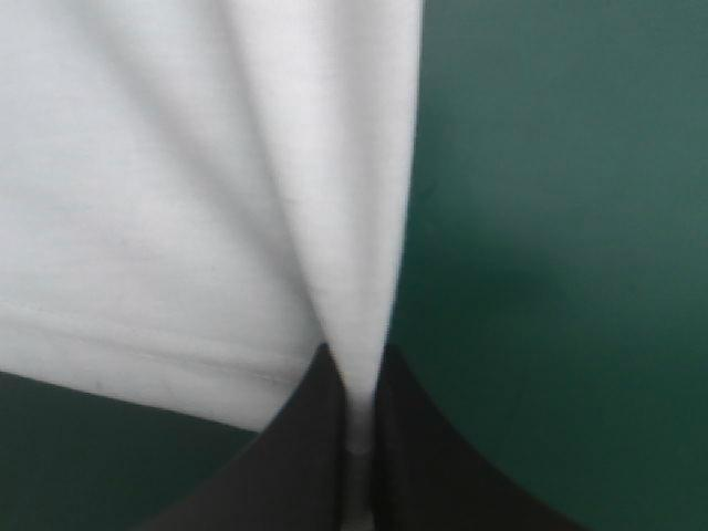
Prompt: How far back from the lens is pixel (173, 81)?
Response: ~12.9cm

Prompt: Give me the range from the camera to pixel (351, 487).
Response: ~10.4cm

Prompt: Tell me the distance from the viewpoint to pixel (232, 96).
Response: ~12.7cm

